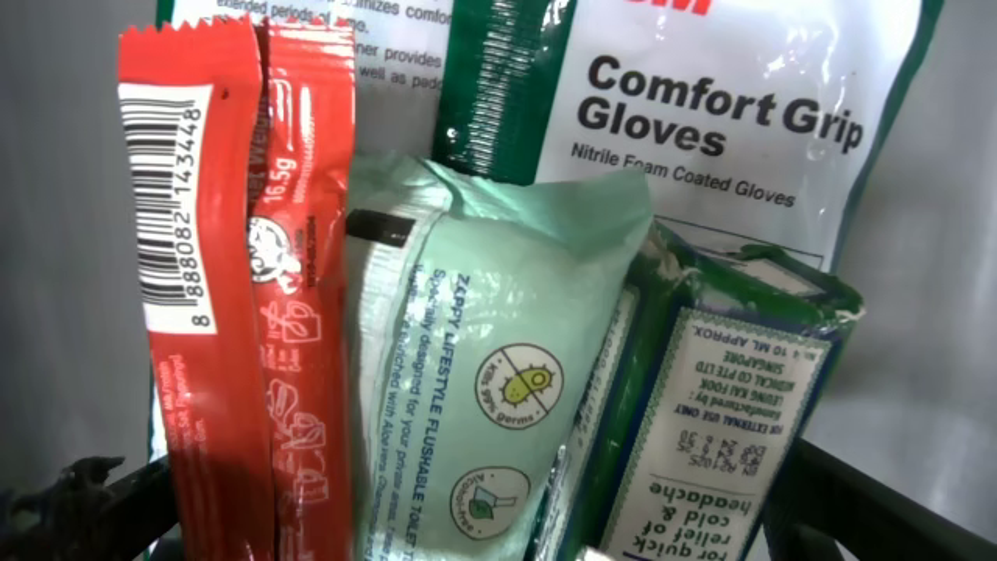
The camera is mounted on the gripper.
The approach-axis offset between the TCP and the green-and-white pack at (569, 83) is 1.0 in.
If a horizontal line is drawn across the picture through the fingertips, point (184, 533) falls below it.
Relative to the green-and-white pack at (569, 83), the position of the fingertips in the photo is lower.
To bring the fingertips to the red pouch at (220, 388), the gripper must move 1.5 in to the left, 1.1 in up and 0.6 in back.
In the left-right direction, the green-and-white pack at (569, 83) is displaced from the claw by 0.5 in to the right.
